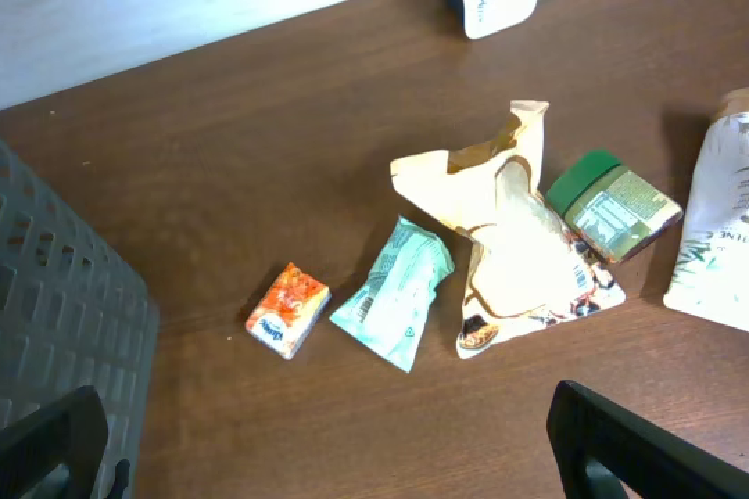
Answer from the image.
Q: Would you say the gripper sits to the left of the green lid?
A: Yes
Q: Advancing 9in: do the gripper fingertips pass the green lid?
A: No
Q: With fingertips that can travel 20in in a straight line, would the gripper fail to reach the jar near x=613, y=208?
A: No
